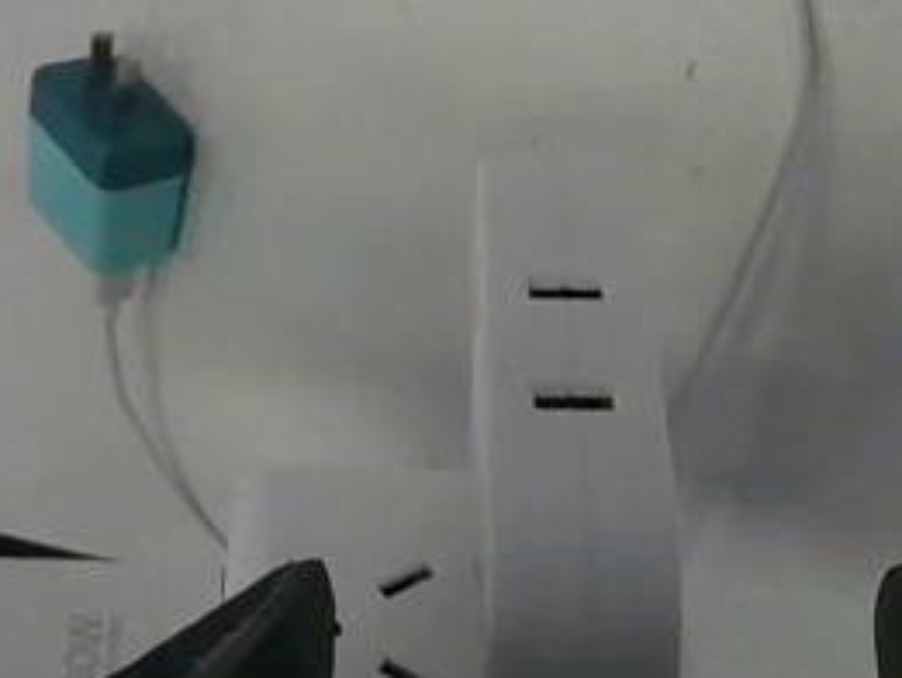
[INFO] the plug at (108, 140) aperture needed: 5.5 cm.
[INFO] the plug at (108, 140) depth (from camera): 34.7 cm.
